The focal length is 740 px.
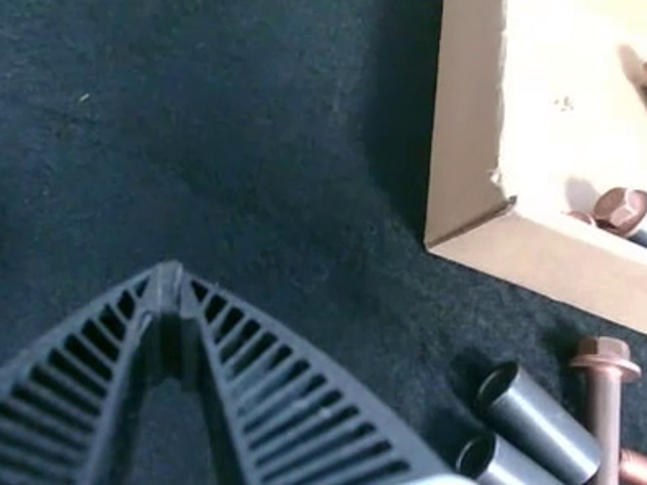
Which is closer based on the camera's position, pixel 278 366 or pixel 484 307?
pixel 278 366

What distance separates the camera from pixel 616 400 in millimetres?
230

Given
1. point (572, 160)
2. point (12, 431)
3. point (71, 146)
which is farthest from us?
point (572, 160)

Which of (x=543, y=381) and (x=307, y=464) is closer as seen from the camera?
(x=307, y=464)

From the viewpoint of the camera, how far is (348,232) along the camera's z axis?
0.22m

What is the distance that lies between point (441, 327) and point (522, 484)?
0.05m

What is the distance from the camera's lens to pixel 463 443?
21.4 cm

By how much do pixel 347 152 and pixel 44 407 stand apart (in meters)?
0.16

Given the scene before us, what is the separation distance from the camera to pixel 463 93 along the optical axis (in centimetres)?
24.0

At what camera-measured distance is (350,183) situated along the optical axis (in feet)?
0.76

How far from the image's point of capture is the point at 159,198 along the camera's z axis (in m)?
0.20

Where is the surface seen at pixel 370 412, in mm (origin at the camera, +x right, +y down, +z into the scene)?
(6, 21, 96)

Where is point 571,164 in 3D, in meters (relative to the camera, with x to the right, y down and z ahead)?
(0.088, -0.029, 0.278)

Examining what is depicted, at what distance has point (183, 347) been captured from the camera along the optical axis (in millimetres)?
118

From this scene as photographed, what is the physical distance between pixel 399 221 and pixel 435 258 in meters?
0.02

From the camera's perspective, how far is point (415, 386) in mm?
214

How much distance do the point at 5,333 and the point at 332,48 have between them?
0.476 feet

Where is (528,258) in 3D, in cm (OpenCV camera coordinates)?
(5.9, 0.4, 22.4)

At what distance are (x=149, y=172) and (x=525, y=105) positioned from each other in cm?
14.8

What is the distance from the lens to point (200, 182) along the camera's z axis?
0.20 meters

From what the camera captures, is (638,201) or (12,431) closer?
(12,431)

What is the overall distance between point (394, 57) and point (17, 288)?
155mm

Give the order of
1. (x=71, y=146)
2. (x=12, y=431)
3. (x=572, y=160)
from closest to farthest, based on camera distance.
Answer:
(x=12, y=431) < (x=71, y=146) < (x=572, y=160)
